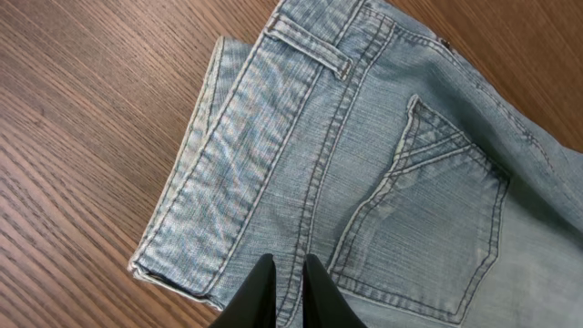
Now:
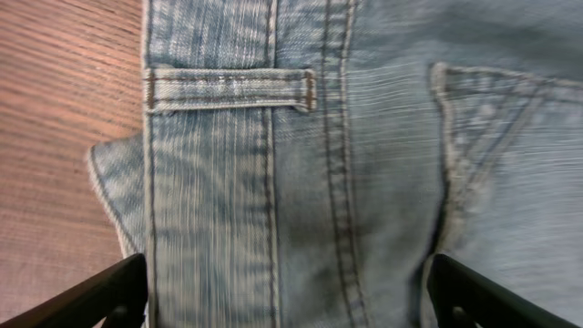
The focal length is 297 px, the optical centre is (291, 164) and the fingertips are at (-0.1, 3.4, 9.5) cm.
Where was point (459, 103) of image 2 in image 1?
[417, 122]
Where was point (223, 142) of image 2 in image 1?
[292, 68]
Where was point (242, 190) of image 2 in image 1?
[288, 97]
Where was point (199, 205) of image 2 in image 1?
[265, 90]
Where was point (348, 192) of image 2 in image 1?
[337, 135]
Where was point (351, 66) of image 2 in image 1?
[371, 71]
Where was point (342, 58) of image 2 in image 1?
[368, 64]
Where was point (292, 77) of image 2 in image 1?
[341, 57]
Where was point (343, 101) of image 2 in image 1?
[359, 86]
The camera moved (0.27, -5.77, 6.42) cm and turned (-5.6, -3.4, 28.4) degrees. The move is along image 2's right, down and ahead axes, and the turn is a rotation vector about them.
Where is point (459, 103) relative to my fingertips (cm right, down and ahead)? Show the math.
Same point in image 1: (417, 122)
Lens distortion: small
Corrected for the turn = (417, 122) rotated by (5.6, 3.4, -28.4) degrees = (397, 29)
Disparity in y = 29 - 103 = -74 px
Pixels from centre = 29 - 164 = -135 px
Depth = (focal length * move down - pixels from centre * move ahead) / disparity = (297 * (-5.77) - (-135) * 6.42) / (-74) = (-1713.69 - (-866.7)) / (-74) = -846.99 / (-74) = 11.4 cm
Right of the camera = (x - centre x) * depth / focal length = (459 - 291) * 11.4 / 297 = 6.4 cm
Down from the camera = (y - centre y) * depth / focal length = (103 - 164) * 11.4 / 297 = -2.3 cm
From the fingertips = (right, down, depth) - fingertips = (6.4, -2.3, 11.4) - (-0.1, 3.4, 9.5) = (6.5, -5.7, 1.9) cm
Between the fingers? no
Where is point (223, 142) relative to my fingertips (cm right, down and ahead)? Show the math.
Same point in image 1: (292, 68)
Lens distortion: small
Corrected for the turn = (292, 68) rotated by (5.6, 3.4, -28.4) degrees = (255, 44)
Disparity in y = 44 - 142 = -98 px
Pixels from centre = 44 - 164 = -120 px
Depth = (focal length * move down - pixels from centre * move ahead) / disparity = (297 * (-5.77) - (-120) * 6.42) / (-98) = (-1713.69 - (-770.4)) / (-98) = -943.29 / (-98) = 9.6 cm
Right of the camera = (x - centre x) * depth / focal length = (223 - 291) * 9.6 / 297 = -2.2 cm
Down from the camera = (y - centre y) * depth / focal length = (142 - 164) * 9.6 / 297 = -0.7 cm
From the fingertips = (right, down, depth) - fingertips = (-2.2, -0.7, 9.6) - (-0.1, 3.4, 9.5) = (-2.1, -4.1, 0.1) cm
Between the fingers? no
